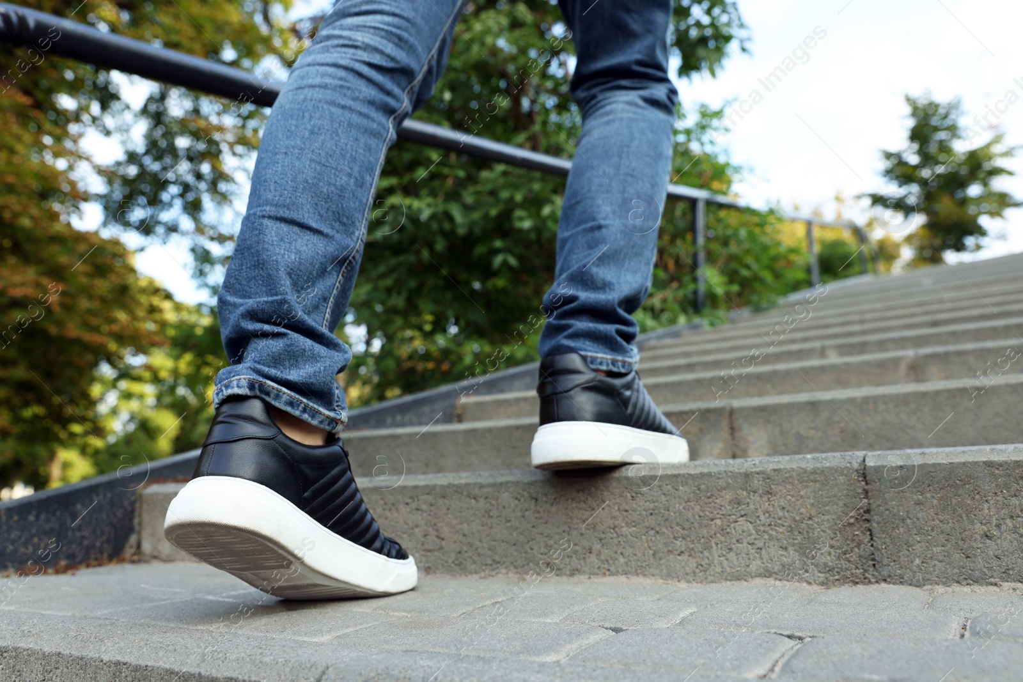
Q1. What is the depth value of the white rubber sole at x=276, y=544? I need it in millimetres. Just the number.
A1. 842

